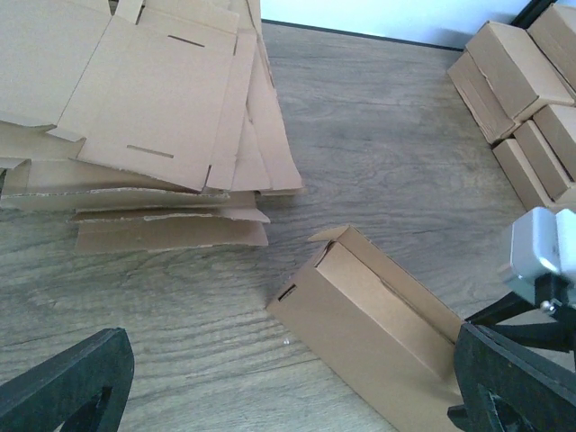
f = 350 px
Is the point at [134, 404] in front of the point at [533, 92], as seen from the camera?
Yes.
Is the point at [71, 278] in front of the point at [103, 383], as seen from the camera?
No.
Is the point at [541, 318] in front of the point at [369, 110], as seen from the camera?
Yes.
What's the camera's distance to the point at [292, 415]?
~32.0 cm.
